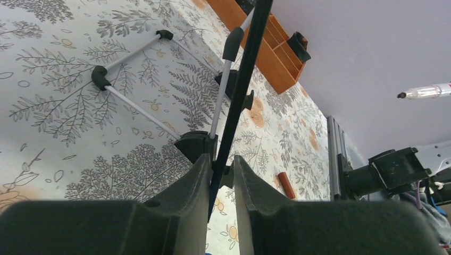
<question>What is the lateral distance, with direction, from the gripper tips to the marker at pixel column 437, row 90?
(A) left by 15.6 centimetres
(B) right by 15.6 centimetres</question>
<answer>(B) right by 15.6 centimetres</answer>
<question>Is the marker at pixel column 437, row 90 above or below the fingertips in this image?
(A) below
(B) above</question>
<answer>(B) above</answer>
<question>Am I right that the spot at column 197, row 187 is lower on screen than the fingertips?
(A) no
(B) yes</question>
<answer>(B) yes</answer>
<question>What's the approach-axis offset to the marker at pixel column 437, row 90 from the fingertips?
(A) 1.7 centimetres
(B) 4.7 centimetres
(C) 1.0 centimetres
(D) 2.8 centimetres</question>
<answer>(B) 4.7 centimetres</answer>
